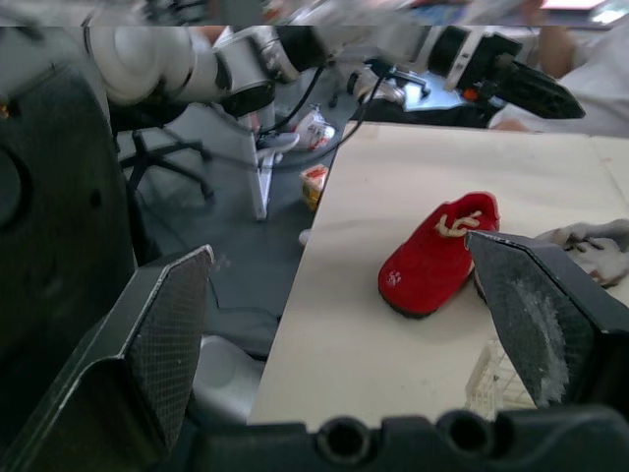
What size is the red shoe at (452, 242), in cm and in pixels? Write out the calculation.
Real size ≈ 15.0 cm
Edge pixels: (392, 306), (495, 199)
Size in pixels = √((495 - 392)² + (306 - 199)²) = 149 px
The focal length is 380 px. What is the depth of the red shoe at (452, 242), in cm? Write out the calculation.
Depth = focal length · real size / size in pixels = 380 · 15.0 / 149 = 38.3 cm
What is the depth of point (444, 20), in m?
0.322
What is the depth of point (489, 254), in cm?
9.3
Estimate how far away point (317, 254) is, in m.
0.455
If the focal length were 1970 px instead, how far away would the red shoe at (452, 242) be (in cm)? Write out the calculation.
Depth = focal length · real size / size in pixels = 1970 · 15.0 / 149 = 198.3 cm
